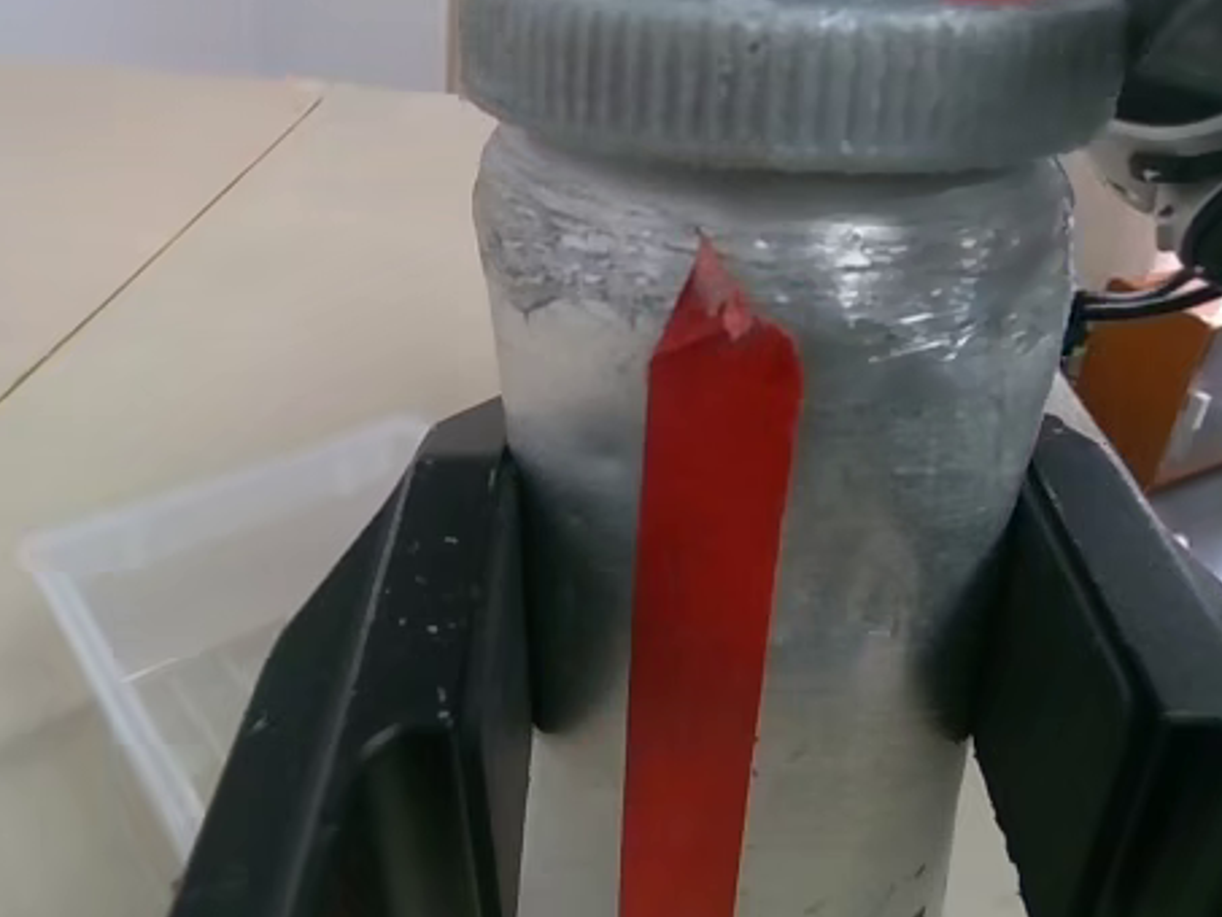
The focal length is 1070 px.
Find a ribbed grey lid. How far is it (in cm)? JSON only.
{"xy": [713, 52], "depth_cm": 5.9}
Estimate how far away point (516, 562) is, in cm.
7.9
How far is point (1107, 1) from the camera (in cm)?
6.5
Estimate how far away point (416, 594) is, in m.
0.067
